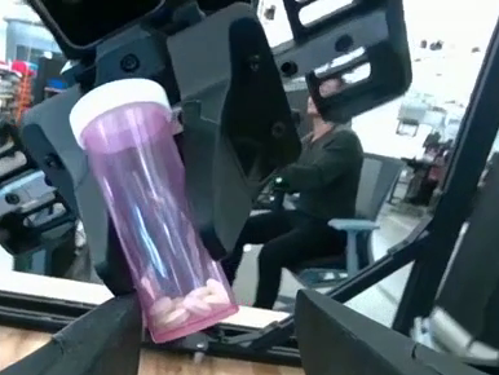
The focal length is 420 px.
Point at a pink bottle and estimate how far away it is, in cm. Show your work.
Position in the image: (122, 114)
Opposite edges: (108, 83), (197, 330)
Span in the image = √((197 - 108)² + (330 - 83)²) = 263 px
True span ≈ 6.5 cm
Distance from the camera = focal length · true span / span in the image = 420 · 6.5 / 263 = 10.4 cm
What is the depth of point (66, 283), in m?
0.78
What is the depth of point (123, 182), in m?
0.10
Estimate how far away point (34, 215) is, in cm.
18.7
